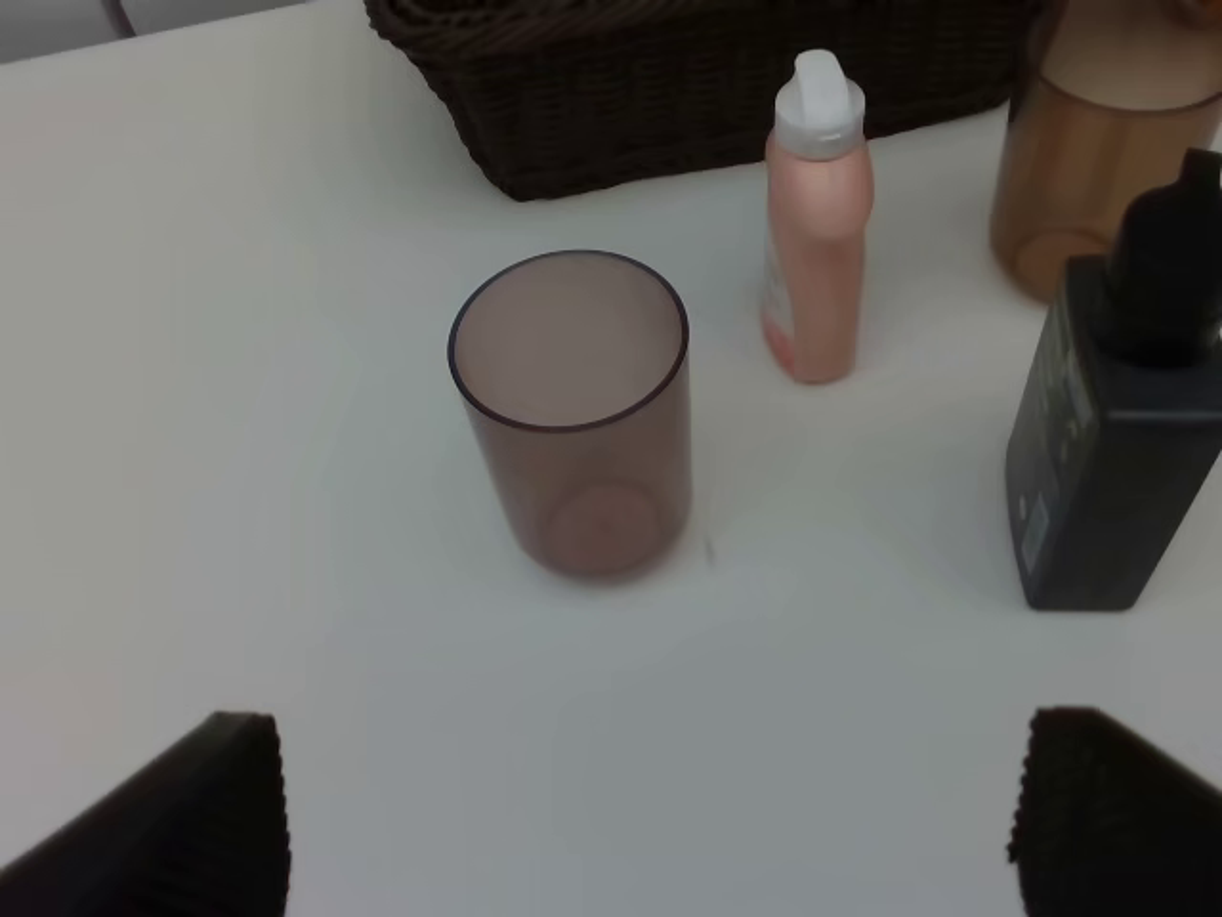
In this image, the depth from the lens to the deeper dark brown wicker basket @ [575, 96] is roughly 47 cm.
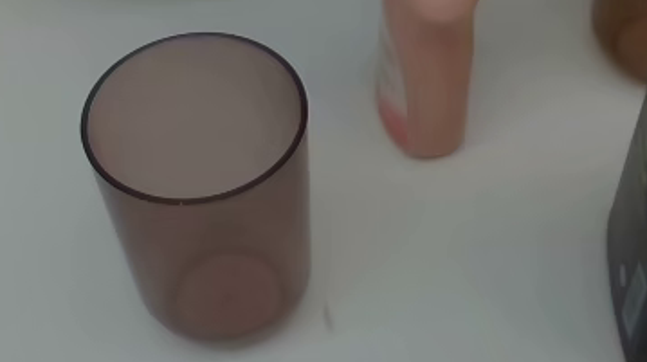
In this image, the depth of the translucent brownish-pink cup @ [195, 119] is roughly 38 cm.
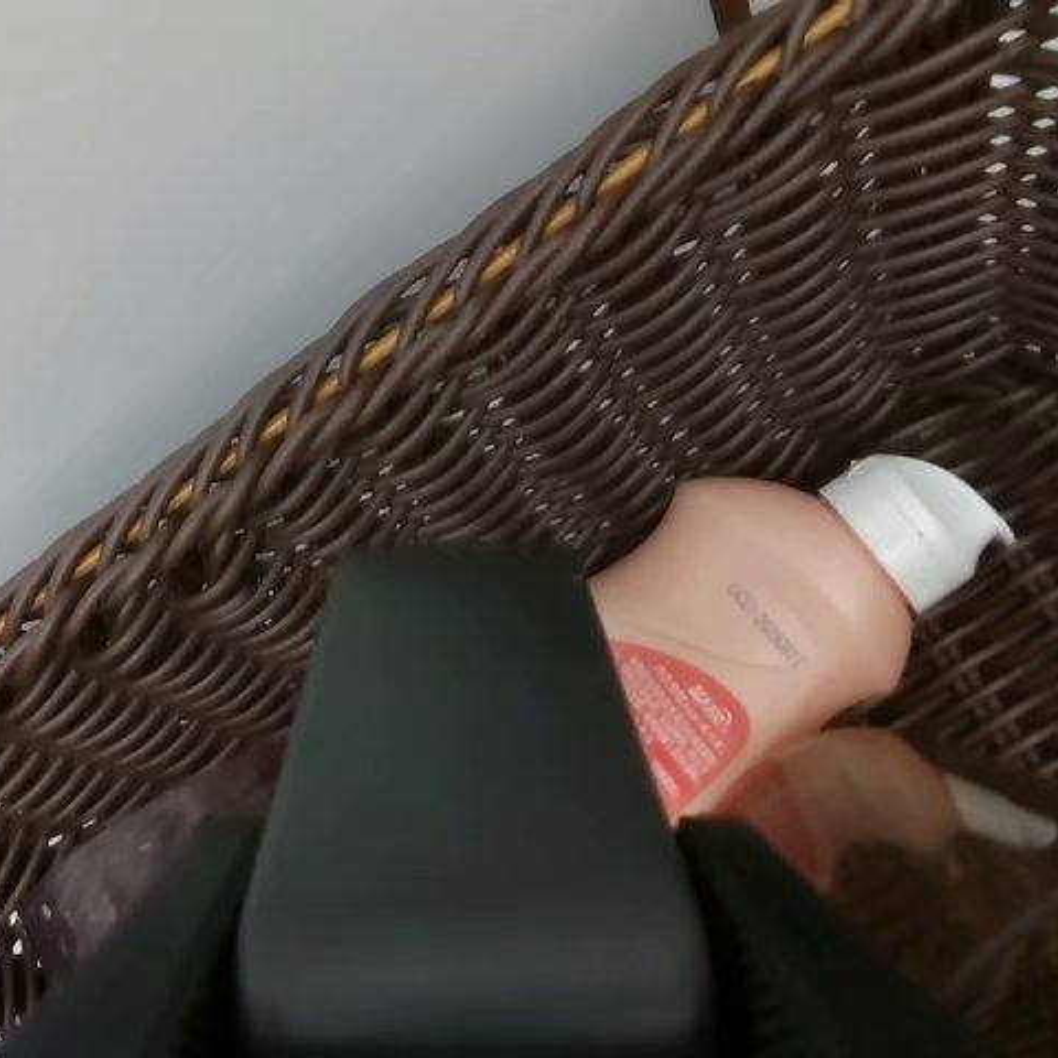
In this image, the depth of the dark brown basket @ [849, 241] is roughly 23 cm.
